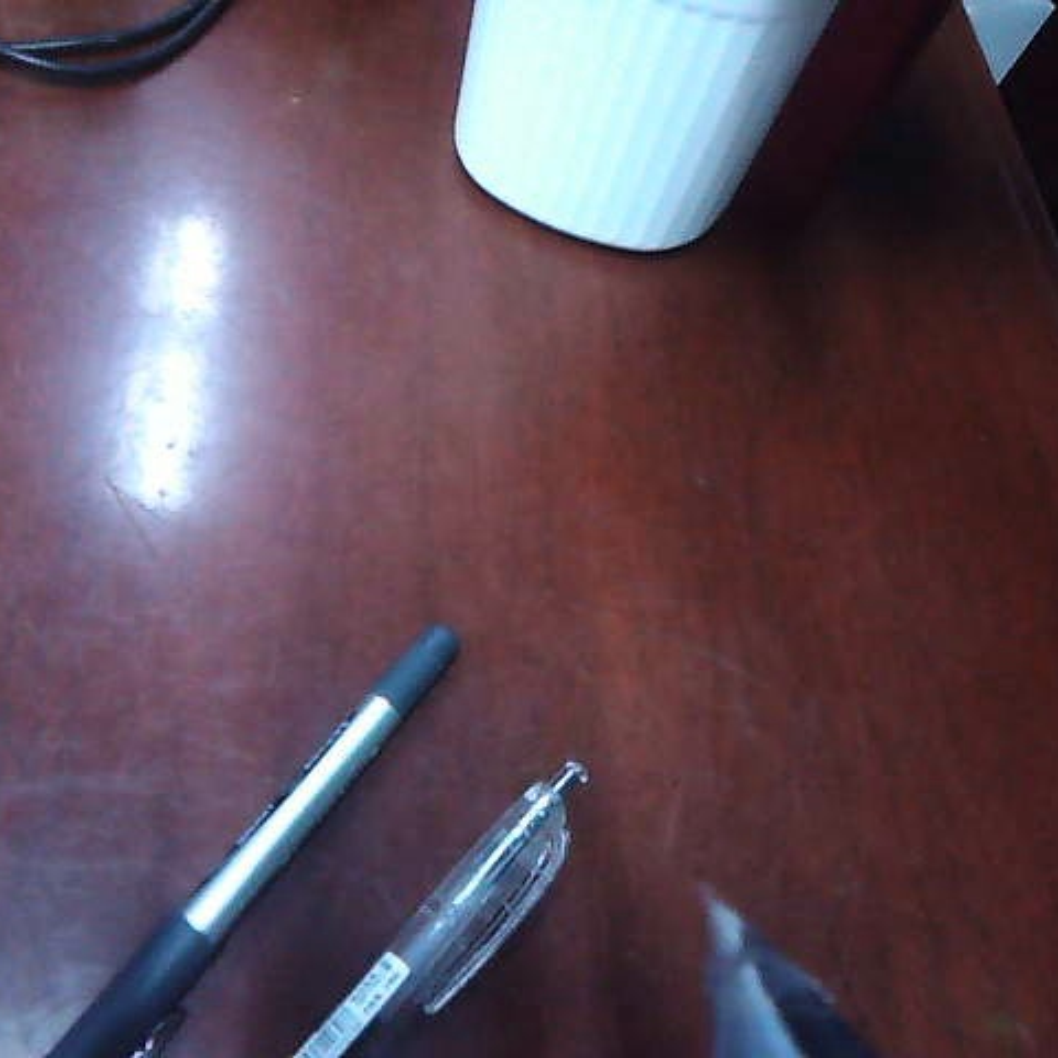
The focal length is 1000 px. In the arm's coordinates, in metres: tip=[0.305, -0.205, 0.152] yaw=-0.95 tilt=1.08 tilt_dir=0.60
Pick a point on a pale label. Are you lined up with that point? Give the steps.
Pale label: at (358, 1006)
Where the gripper would land if it went straight down: (334, 1053)
Offset right in the image: about 0.003 m
Offset up in the image: about 0.008 m
Image right, in the arm's axes = (cos(yaw), sin(yaw)) = (cos(-0.95), sin(-0.95)) = (0.582, -0.813)
Image up, in the arm's axes = (-sin(yaw), cos(yaw)) = (0.813, 0.582)
Move = offset right * image right + offset up * image up = 0.003 * (0.582, -0.813) + 0.008 * (0.813, 0.582) = (0.008, 0.002) m
Goal = tip + move = (0.305, -0.205) + (0.008, 0.002) = (0.313, -0.203) m
Length of the move = sqrt(0.008^2 + 0.002^2) = 0.008 m
Lined up (within 0.02 m)? 0.008 < 0.02, so yes
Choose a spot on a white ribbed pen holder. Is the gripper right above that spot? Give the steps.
White ribbed pen holder: at (633, 122)
Where the gripper would land if it went straight down: (334, 1053)
Offset right in the image: about 0.063 m
Offset up in the image: about 0.210 m
Image right, in the arm's axes = (cos(yaw), sin(yaw)) = (cos(-0.95), sin(-0.95)) = (0.582, -0.813)
Image up, in the arm's axes = (-sin(yaw), cos(yaw)) = (0.813, 0.582)
Move = offset right * image right + offset up * image up = 0.063 * (0.582, -0.813) + 0.210 * (0.813, 0.582) = (0.207, 0.071) m
Goal = tip + move = (0.305, -0.205) + (0.207, 0.071) = (0.512, -0.134) m
Length of the move = sqrt(0.207^2 + 0.071^2) = 0.219 m
Lined up (within 0.02 m)? 0.219 >= 0.02, so no
